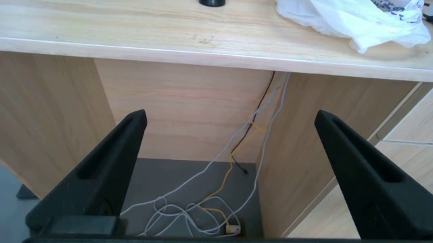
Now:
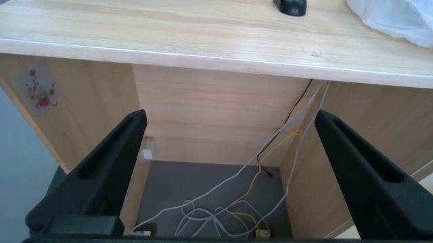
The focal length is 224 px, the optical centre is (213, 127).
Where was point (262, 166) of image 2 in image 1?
[236, 162]
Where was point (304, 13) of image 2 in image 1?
[223, 4]
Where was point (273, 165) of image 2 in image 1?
[248, 161]
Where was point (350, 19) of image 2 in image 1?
[268, 9]
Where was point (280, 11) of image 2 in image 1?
[199, 2]
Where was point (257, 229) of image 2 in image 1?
[227, 225]
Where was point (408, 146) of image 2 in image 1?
hidden
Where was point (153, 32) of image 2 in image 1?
[52, 22]
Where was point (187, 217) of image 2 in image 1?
[158, 212]
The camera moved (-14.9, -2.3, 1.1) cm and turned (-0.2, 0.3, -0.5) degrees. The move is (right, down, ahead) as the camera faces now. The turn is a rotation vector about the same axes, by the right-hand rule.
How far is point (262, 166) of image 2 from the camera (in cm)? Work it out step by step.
Same point in image 1: (236, 162)
Lens distortion: small
Without the rotation = (236, 162) rotated by (0.2, -0.3, 0.5) degrees = (235, 161)
Shift in x = 235 - 262 = -27 px
Pixels from centre = 235 - 213 = 22 px
Depth = (focal length * move right - pixels from centre * move ahead) / shift = (224 * (-14.9) - 22 * 1.1) / (-27) = (-3337.6 - 24.2) / (-27) = -3361.8 / (-27) = 124.5 cm
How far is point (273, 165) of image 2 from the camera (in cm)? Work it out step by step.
Same point in image 1: (248, 161)
Lens distortion: small
Without the rotation = (248, 161) rotated by (0.2, -0.3, 0.5) degrees = (246, 160)
Shift in x = 246 - 273 = -27 px
Pixels from centre = 246 - 213 = 33 px
Depth = (focal length * move right - pixels from centre * move ahead) / shift = (224 * (-14.9) - 33 * 1.1) / (-27) = (-3337.6 - 36.3) / (-27) = -3373.9 / (-27) = 125.0 cm
